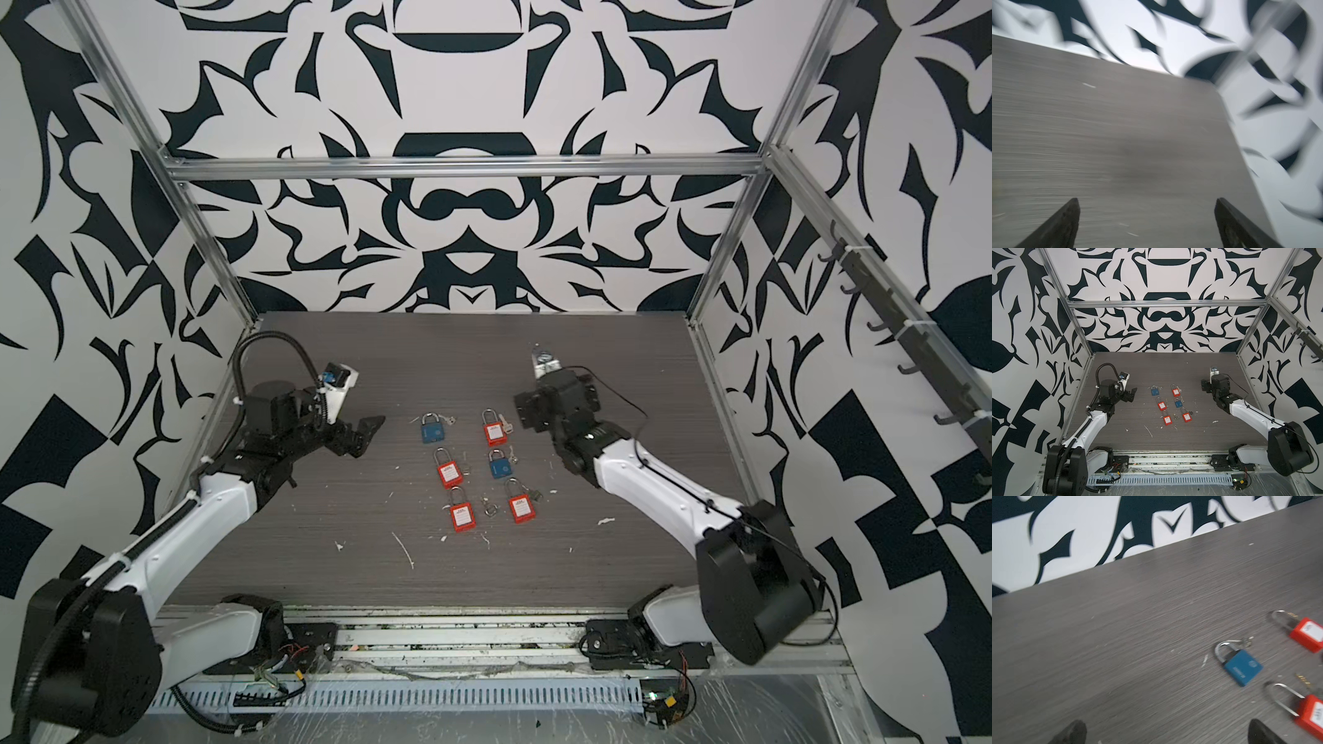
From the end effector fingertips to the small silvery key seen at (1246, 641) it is 25.0 centimeters.
